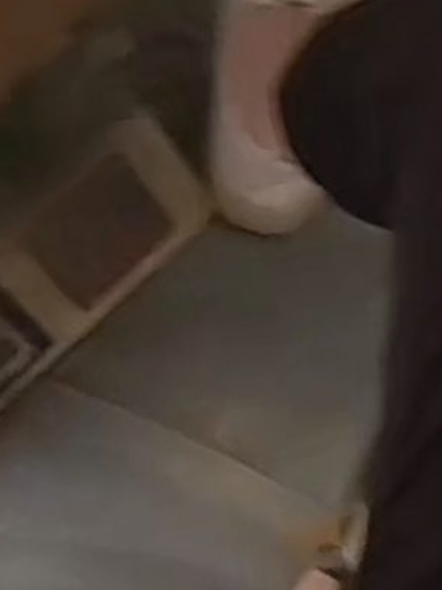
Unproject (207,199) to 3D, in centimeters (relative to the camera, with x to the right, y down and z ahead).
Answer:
(-0.9, -5.9, 71.5)

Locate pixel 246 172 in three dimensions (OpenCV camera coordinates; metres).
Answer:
(0.015, -0.073, 0.694)

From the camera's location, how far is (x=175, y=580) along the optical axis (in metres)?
0.724

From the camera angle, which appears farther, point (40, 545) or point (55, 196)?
point (40, 545)

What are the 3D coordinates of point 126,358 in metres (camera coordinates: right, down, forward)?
(-0.061, 0.041, 0.728)

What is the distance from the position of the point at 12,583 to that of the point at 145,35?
1.218 feet

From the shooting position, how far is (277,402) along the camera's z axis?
0.714m

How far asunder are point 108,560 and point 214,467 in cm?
9.3

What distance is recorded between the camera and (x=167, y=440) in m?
0.730

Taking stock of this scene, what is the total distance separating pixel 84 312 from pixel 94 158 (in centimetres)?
10.5

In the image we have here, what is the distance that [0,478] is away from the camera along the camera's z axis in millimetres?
727

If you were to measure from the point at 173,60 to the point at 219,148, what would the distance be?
10.3cm

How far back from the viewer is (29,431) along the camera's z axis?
729 mm

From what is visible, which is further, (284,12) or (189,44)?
(189,44)

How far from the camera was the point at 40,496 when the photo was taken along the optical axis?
2.391 feet

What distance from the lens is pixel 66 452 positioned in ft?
2.399

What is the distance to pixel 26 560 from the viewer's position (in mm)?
725

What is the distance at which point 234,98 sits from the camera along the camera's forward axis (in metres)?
0.675

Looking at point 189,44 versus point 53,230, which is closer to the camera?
point 53,230

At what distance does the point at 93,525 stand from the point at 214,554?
8.2cm

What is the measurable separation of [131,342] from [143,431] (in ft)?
0.191
